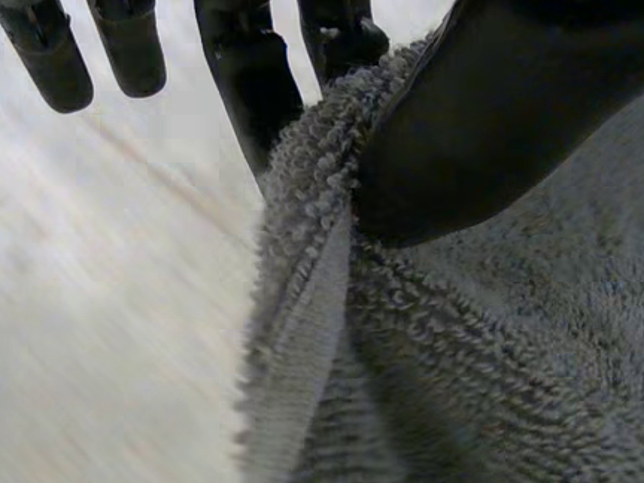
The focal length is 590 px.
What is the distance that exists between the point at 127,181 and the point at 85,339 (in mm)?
180

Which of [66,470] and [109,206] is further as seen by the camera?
[109,206]

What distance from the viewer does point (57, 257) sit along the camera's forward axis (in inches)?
23.03

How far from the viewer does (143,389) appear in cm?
53.0

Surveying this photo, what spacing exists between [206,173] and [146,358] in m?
0.214

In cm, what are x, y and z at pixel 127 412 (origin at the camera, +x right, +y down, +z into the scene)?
(-17.5, 15.4, 51.9)

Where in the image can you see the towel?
(553,394)

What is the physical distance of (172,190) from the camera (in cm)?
63.3

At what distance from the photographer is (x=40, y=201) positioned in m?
0.611

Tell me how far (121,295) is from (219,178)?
0.167 meters

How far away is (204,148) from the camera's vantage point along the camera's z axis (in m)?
0.662

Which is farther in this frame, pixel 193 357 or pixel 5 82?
pixel 5 82

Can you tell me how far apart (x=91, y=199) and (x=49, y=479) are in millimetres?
281

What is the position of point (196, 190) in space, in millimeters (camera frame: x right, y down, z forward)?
(-137, -56, 636)

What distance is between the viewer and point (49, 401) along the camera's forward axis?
518 millimetres

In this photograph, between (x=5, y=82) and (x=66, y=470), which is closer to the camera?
(x=66, y=470)

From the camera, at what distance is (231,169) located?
65.5 cm

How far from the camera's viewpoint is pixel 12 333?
544 mm
